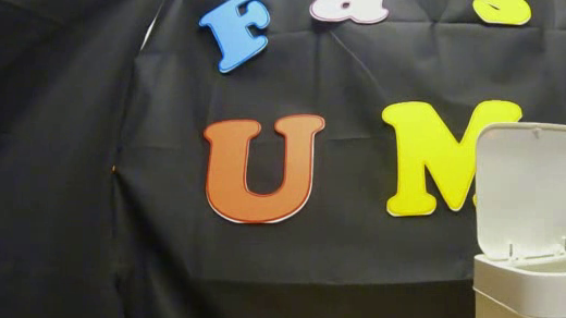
* **camera depth of the point at (509, 239) (centimeters):** 35.0
* **the point at (379, 45) distance to camera (centimeters):** 81.9
* **Euclidean distance the point at (509, 239) to the point at (164, 98) (centimeters):** 86.7
